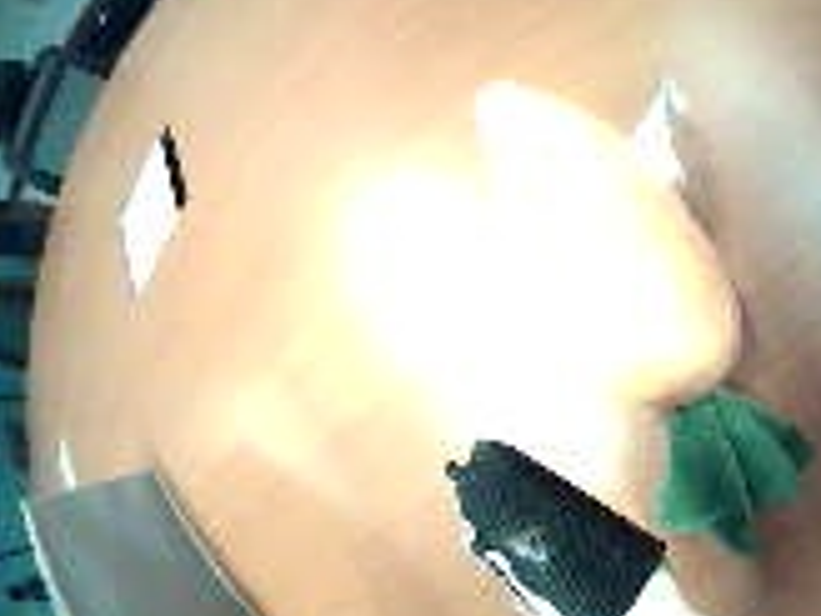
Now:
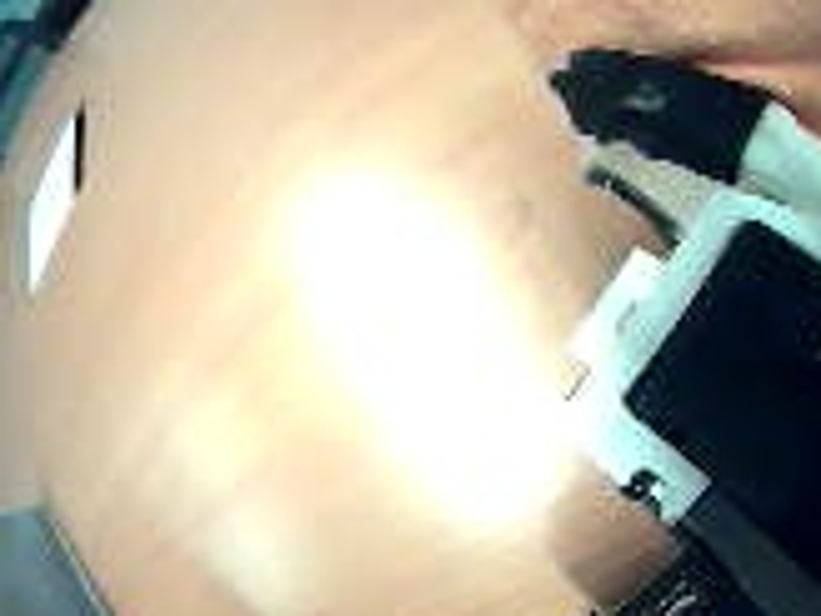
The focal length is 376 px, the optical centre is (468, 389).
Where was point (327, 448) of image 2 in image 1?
[424, 395]
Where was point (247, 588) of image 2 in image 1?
[354, 513]
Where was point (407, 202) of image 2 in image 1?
[472, 227]
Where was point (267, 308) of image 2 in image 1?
[376, 302]
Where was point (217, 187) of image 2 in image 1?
[324, 217]
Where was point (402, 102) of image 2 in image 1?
[462, 156]
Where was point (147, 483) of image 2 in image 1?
[267, 443]
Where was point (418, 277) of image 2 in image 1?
[483, 277]
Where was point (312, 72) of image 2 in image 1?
[390, 130]
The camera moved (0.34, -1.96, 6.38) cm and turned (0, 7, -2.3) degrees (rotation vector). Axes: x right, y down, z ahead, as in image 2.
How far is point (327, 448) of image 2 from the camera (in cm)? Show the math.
Same point in image 1: (424, 395)
Lens distortion: small
With the camera's turn undone = (424, 395) rotated by (0, -7, 2.3) degrees = (376, 392)
Shift in y = 392 - 448 = -56 px
Pixels from centre = 392 - 389 = 3 px
Depth = (focal length * move down - pixels from centre * move ahead) / shift = (376 * (-1.96) - 3 * 6.38) / (-56) = (-736.96 - 19.14) / (-56) = -756.1 / (-56) = 13.5 cm
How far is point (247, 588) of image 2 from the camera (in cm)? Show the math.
Same point in image 1: (354, 513)
Lens distortion: too large to triangulate
Estimated depth: about 14.9 cm
